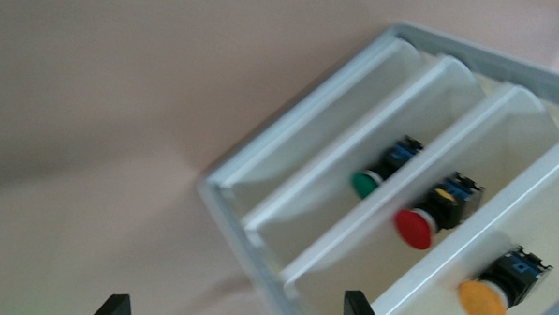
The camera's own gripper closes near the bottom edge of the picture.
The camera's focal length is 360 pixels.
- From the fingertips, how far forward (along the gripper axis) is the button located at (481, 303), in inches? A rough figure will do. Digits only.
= 5
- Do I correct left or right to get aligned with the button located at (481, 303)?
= right
